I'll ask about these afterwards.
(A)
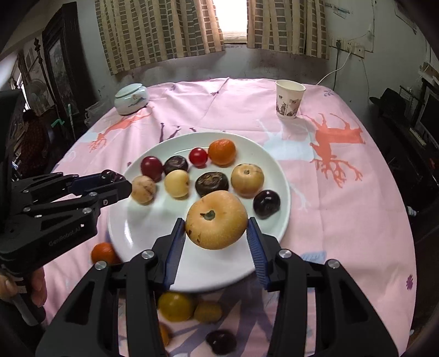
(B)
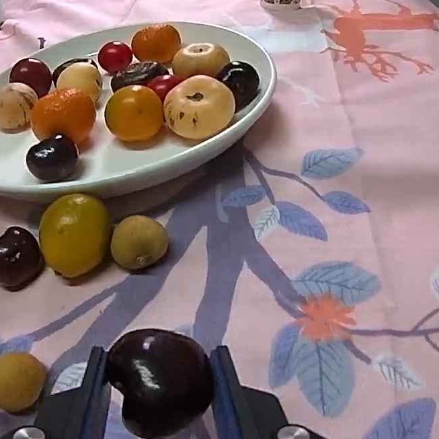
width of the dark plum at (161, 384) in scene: 3 cm
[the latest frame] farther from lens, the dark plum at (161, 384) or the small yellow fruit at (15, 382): the small yellow fruit
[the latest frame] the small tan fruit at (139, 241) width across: 3 cm
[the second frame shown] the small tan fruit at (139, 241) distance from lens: 20 cm
